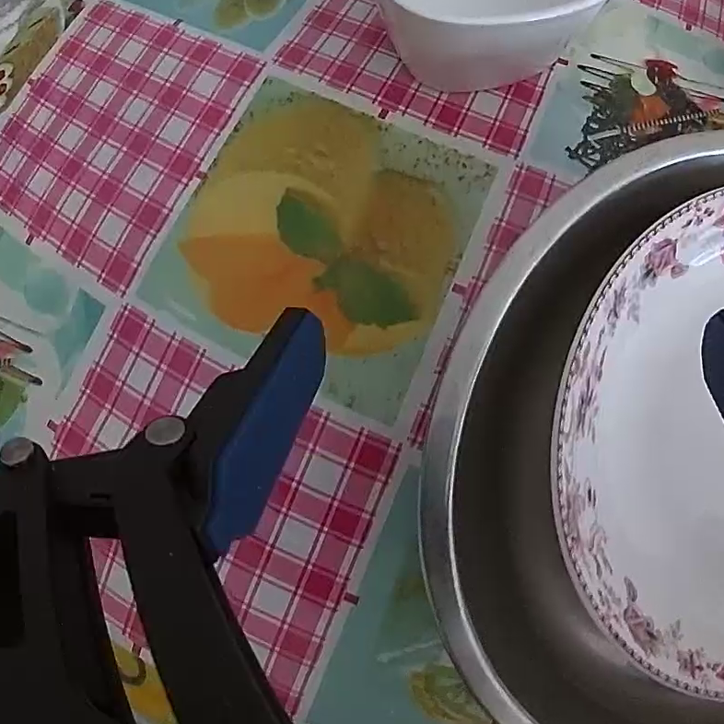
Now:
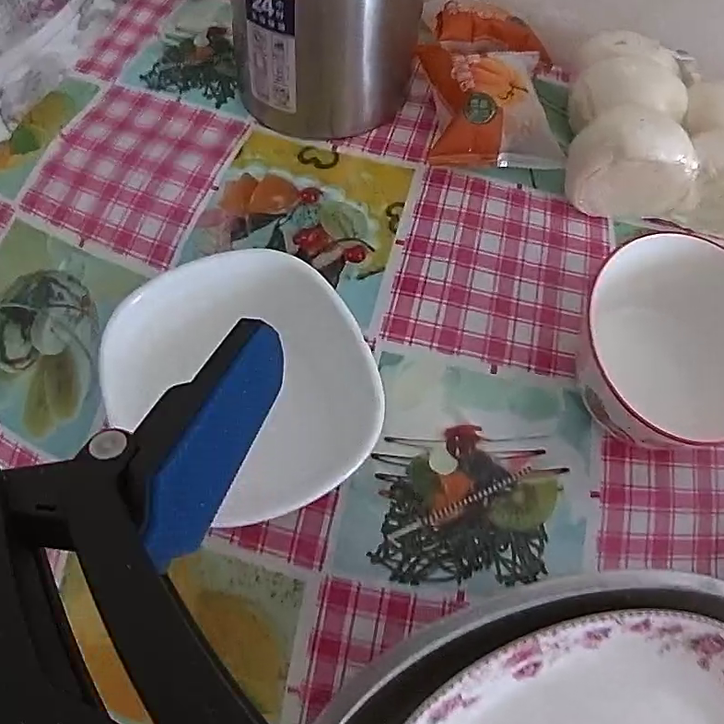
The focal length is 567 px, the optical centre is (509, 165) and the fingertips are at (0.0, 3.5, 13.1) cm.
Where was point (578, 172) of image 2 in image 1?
out of view
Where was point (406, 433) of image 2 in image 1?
[611, 54]
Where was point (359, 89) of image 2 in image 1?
out of view
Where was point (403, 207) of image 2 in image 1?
out of view
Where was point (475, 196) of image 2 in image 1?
out of view
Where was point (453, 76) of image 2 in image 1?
out of view
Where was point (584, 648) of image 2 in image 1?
out of view
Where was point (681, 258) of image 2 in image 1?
out of view
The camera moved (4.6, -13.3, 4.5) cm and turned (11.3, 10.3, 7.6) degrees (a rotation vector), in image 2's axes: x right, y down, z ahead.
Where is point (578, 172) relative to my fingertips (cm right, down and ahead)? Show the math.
Same point in image 1: out of view, so can't triangulate
Estimated depth ≈ 34.4 cm
Right of the camera = (x - centre x) * depth / focal length = (578 - 509) * 34.4 / 567 = 4.2 cm
Down from the camera = (y - centre y) * depth / focal length = (172 - 165) * 34.4 / 567 = 0.4 cm
From the fingertips = (right, down, depth) - fingertips = (4.2, 0.4, 34.4) - (0.0, 3.5, 13.1) = (4.2, -3.1, 21.3) cm
Between the fingers? no
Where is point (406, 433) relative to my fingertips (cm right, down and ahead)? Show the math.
Same point in image 1: (611, 54)
Lens distortion: too large to triangulate
Estimated depth ≈ 25.0 cm
Right of the camera ≈ -5.0 cm
Down from the camera ≈ 13.0 cm
From the fingertips = (right, down, depth) - fingertips = (-5.0, 13.0, 25.0) - (0.0, 3.5, 13.1) = (-5.0, 9.5, 11.9) cm
Between the fingers? no
